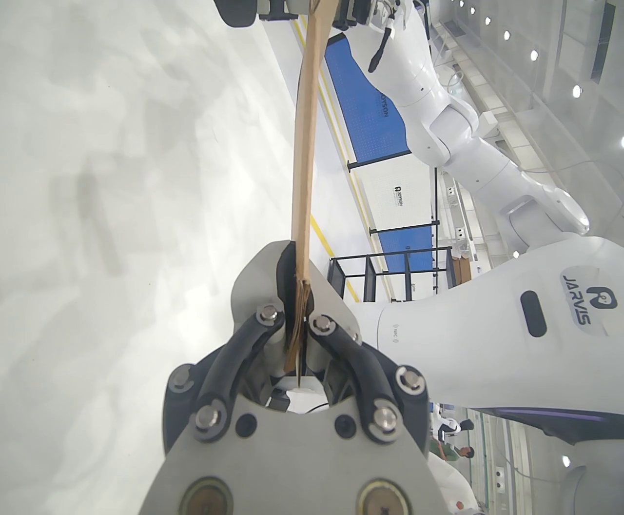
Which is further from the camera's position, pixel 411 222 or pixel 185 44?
pixel 411 222

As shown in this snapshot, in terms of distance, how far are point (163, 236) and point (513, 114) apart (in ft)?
21.992

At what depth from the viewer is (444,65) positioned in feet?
15.635

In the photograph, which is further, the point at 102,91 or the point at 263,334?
the point at 102,91

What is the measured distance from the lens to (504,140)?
450.6 centimetres

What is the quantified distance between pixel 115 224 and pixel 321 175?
242.9cm

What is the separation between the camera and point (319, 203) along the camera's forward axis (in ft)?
7.601

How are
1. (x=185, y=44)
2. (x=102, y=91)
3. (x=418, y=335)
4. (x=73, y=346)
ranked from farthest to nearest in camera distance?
(x=418, y=335), (x=185, y=44), (x=102, y=91), (x=73, y=346)

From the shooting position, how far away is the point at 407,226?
3681 mm

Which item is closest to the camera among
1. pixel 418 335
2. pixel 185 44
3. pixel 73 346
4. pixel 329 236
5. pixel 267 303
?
pixel 267 303

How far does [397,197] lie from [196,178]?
362.2 cm

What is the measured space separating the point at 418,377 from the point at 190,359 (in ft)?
0.867

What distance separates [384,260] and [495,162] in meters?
3.825

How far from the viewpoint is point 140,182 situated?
0.231 meters

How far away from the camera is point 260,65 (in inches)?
17.83

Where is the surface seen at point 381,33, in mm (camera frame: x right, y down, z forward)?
(100, -272, 261)

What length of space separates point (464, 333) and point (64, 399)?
50.6cm

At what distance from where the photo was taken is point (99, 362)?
18.4 cm

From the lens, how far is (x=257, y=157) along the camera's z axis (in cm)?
42.9

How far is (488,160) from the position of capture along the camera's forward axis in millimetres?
402

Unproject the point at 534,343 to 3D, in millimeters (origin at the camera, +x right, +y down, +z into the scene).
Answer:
(320, 110, 294)

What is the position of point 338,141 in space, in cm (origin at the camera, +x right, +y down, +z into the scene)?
(52.5, -157.5, 303.2)

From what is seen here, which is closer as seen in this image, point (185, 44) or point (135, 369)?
point (135, 369)
